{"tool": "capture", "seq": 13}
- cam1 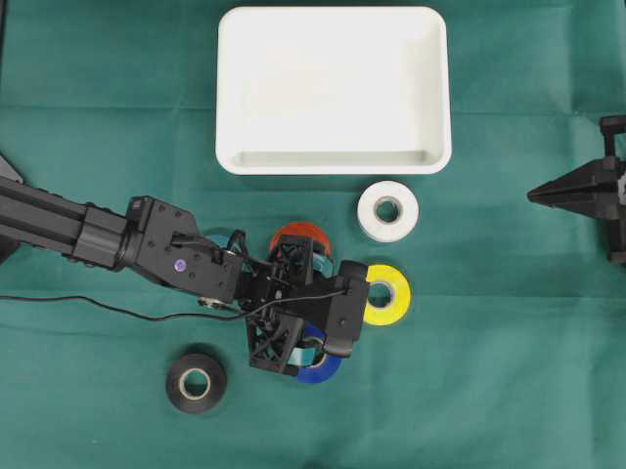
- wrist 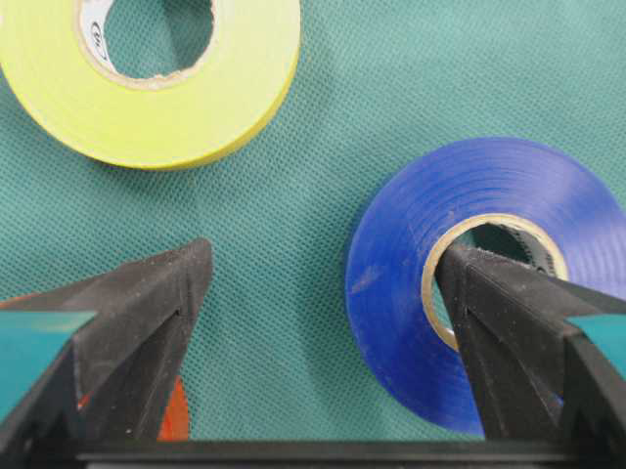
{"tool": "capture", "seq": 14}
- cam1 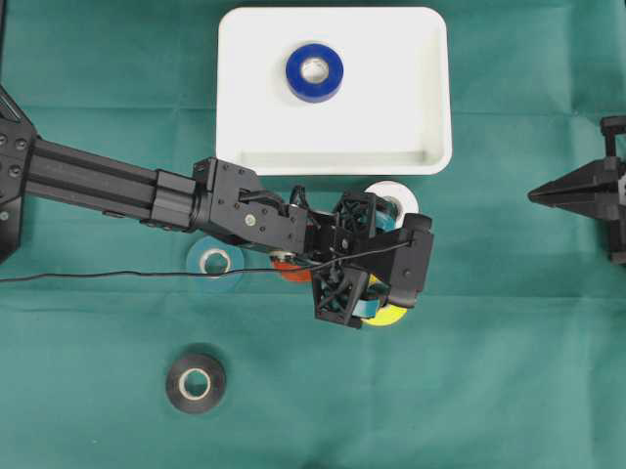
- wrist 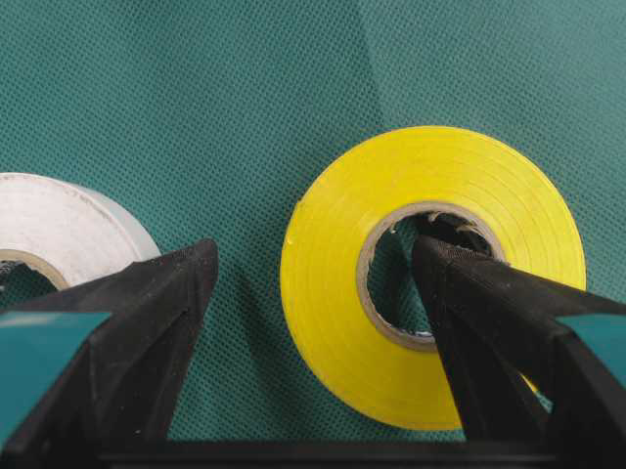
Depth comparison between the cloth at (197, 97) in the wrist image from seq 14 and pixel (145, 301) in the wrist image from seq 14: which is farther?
The cloth at (197, 97) in the wrist image from seq 14.
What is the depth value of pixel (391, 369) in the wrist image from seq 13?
About 0.153 m.
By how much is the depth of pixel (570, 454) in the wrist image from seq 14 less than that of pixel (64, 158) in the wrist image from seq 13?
0.079 m.
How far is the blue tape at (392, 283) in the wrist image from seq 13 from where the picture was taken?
About 0.153 m.
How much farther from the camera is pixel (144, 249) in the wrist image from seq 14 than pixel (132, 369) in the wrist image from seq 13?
0.020 m.
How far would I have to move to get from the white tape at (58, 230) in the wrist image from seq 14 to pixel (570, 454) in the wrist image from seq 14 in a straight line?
About 0.121 m.
